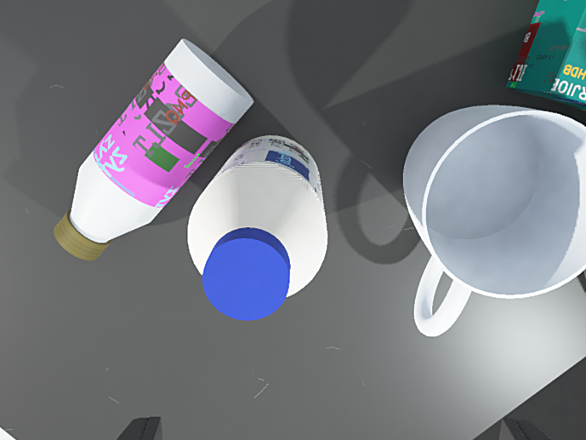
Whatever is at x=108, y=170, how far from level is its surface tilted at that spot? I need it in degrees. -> 21°
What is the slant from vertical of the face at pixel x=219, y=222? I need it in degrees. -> 28°
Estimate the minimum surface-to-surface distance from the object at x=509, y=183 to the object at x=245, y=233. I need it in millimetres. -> 45 millimetres
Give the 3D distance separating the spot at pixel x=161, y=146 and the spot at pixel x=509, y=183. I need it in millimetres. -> 203 millimetres
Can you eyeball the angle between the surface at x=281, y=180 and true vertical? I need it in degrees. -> 28°
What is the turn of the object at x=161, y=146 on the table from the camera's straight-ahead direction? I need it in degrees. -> 38°
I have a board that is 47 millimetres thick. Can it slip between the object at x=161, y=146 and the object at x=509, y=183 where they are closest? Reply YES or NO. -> YES
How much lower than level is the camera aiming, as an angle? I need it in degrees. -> 74°
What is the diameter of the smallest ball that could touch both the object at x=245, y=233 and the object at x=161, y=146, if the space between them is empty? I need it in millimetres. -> 10 millimetres
